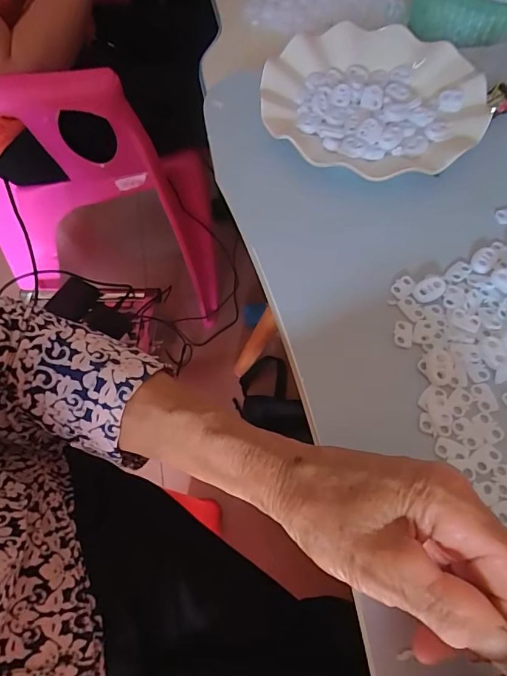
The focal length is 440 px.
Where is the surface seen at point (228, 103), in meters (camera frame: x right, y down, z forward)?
(-0.021, -0.204, 0.379)

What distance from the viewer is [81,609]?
28.6cm

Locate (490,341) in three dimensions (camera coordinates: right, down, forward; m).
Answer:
(0.148, 0.002, 0.273)

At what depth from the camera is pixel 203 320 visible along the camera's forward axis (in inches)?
43.74

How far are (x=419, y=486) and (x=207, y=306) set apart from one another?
941 millimetres

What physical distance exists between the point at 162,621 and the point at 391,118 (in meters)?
0.43

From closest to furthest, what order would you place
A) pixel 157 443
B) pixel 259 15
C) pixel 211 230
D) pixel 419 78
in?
pixel 157 443, pixel 419 78, pixel 259 15, pixel 211 230

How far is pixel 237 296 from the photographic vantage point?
3.610 ft

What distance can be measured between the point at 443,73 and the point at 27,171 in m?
0.71

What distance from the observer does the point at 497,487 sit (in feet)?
0.78

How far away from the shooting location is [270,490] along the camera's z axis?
0.665 ft

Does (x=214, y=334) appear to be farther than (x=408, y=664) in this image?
Yes

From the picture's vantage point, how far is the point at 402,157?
0.34 meters

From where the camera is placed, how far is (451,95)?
36.0 centimetres

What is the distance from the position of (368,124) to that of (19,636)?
0.42 meters

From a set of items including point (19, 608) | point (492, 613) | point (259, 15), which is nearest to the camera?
point (492, 613)

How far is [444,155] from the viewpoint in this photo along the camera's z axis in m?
0.32

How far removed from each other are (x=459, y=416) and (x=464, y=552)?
3.97 inches

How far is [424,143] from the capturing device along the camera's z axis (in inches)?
13.52

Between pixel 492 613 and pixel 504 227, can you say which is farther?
pixel 504 227

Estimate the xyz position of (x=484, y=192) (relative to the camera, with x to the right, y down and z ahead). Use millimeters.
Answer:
(178, -112, 335)

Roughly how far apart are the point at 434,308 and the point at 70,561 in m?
0.30

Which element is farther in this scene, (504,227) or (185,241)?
(185,241)
